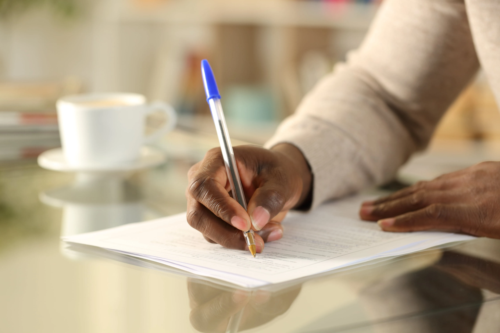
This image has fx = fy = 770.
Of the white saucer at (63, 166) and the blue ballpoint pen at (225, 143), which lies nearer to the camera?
The nearer one is the blue ballpoint pen.
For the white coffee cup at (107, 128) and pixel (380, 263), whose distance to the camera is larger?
Farther: the white coffee cup at (107, 128)
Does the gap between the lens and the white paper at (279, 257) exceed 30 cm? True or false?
true
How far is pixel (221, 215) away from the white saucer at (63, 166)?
Roughly 28.6 cm.
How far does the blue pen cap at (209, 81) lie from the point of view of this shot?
I'd say 59.8 cm.
